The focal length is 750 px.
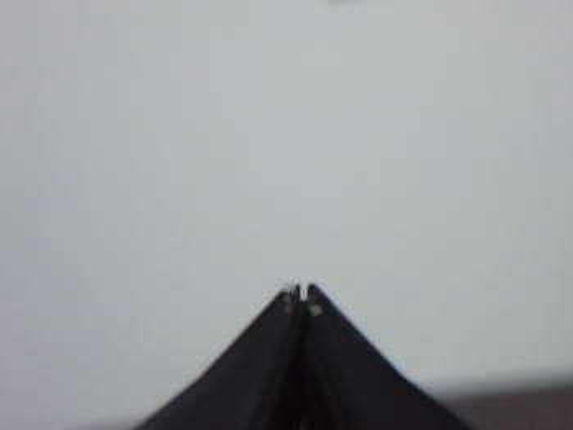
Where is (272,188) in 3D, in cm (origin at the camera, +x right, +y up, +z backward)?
(-1.5, 2.9, -82.5)

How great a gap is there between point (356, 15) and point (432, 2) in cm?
8.2

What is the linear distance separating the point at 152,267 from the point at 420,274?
300 millimetres

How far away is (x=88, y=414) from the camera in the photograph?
88.0cm

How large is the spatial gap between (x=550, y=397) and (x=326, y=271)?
276 mm

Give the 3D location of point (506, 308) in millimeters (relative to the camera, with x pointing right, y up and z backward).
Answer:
(249, -106, -853)

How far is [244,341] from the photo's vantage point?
0.110 metres

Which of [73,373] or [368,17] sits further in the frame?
[73,373]

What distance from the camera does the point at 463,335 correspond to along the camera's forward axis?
0.860m

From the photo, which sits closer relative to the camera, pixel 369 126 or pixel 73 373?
pixel 369 126

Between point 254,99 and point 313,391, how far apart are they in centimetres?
71.4

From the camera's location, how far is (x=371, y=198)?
825 millimetres

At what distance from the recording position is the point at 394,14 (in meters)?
0.785

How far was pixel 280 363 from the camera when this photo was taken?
0.342ft

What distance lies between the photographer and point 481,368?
869mm

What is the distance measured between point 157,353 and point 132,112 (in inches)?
10.79

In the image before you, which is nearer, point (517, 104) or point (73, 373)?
point (517, 104)

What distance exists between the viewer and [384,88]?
0.801 meters

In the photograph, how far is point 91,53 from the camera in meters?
0.797

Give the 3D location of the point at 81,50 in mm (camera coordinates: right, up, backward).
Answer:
(-220, 177, -796)

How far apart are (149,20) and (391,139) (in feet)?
0.954
